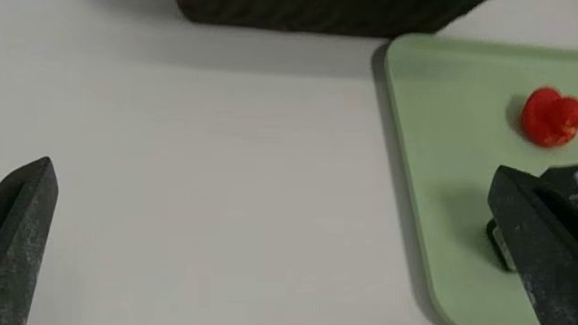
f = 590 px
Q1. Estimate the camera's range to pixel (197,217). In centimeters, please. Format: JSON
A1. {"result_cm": 39.5}

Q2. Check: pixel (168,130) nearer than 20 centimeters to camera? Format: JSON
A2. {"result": false}

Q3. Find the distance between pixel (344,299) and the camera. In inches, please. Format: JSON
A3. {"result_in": 15.2}

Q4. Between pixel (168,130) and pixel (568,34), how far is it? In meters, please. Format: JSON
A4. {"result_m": 0.401}

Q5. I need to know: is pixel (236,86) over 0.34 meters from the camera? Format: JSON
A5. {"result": true}

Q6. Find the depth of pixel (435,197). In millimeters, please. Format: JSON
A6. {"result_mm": 446}

